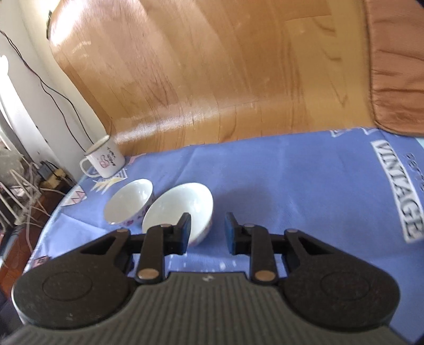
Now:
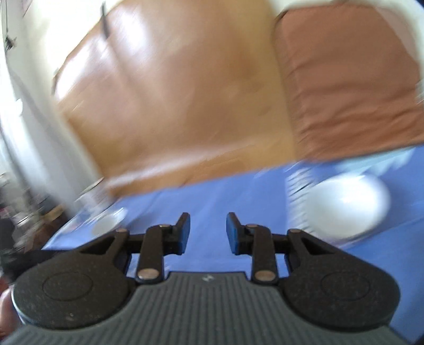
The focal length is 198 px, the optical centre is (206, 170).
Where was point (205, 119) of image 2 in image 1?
[257, 59]
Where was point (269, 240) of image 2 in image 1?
on the gripper
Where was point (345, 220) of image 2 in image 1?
out of view
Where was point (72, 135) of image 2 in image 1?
[71, 85]
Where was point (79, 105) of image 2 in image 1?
[79, 47]
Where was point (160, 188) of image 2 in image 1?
[189, 144]
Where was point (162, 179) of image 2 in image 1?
[191, 132]
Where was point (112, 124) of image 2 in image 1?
[123, 65]
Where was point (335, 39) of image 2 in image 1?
out of view
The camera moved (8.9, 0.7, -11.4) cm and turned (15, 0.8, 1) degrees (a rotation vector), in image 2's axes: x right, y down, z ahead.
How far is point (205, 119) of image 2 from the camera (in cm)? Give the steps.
Match in image 1: (257, 59)
Lens distortion: too large to triangulate
Estimated depth ≈ 47.3 cm
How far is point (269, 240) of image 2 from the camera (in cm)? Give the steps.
Match in image 1: it moves with the camera, so can't triangulate
Estimated depth ≈ 7.9 cm
